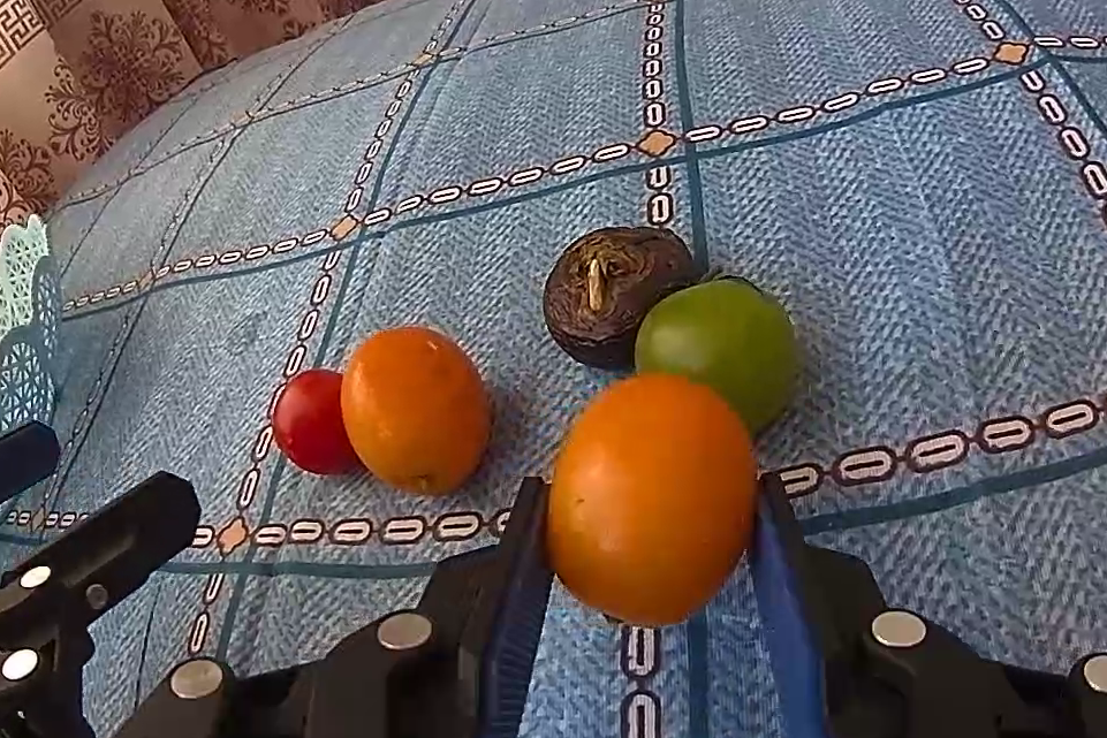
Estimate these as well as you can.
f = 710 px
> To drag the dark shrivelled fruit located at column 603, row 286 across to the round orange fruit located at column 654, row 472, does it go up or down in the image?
down
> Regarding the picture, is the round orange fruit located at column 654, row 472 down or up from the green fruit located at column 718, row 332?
down
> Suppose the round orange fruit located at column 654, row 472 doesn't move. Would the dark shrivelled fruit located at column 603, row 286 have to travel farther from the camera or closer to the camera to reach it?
closer
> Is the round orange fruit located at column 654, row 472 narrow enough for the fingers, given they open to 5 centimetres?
yes
